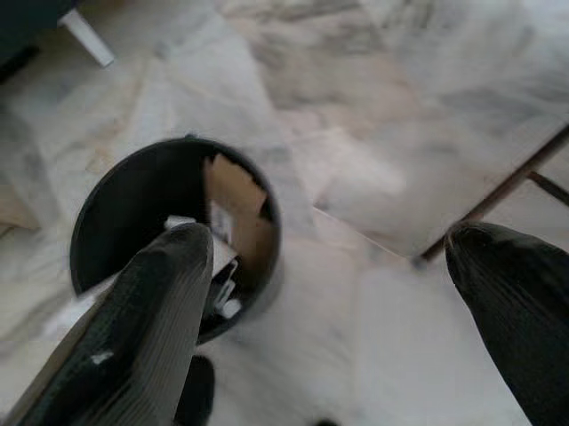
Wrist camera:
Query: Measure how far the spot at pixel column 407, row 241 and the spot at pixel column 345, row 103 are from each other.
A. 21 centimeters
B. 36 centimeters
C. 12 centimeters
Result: B.
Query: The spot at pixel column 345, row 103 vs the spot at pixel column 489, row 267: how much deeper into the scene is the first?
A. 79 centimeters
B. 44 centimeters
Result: A.
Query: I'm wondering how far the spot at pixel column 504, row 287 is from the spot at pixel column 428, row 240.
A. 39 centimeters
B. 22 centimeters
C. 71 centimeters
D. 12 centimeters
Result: C.
